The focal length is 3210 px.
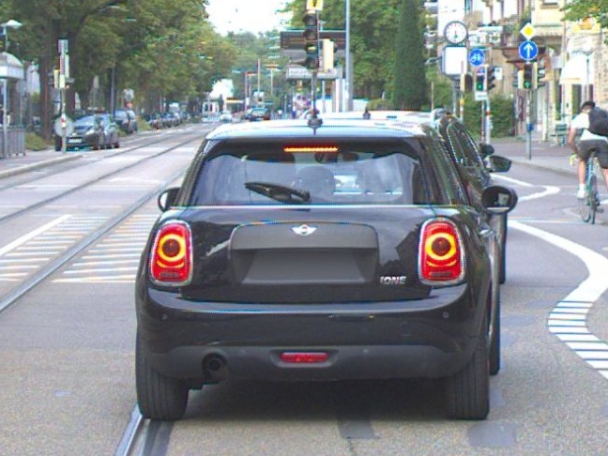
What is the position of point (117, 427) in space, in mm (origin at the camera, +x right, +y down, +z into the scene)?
(-887, 943, 15368)

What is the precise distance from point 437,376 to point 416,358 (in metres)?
0.20

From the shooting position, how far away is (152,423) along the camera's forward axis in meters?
15.6

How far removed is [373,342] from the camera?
48.6 ft

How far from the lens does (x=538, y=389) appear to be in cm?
1728

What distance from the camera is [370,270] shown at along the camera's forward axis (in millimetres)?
14929

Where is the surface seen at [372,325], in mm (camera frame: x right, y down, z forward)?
(313, 442, 14754)

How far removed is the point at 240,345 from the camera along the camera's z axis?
49.0 ft

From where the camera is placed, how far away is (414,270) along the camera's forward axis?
48.5 feet

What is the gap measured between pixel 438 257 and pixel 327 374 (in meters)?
0.74

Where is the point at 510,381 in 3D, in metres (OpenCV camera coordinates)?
(1.13, 0.84, 17.66)

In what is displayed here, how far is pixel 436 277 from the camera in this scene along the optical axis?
1475cm

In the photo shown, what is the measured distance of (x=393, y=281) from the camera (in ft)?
49.1

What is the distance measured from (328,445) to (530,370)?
161 inches

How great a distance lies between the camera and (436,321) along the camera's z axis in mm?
14869
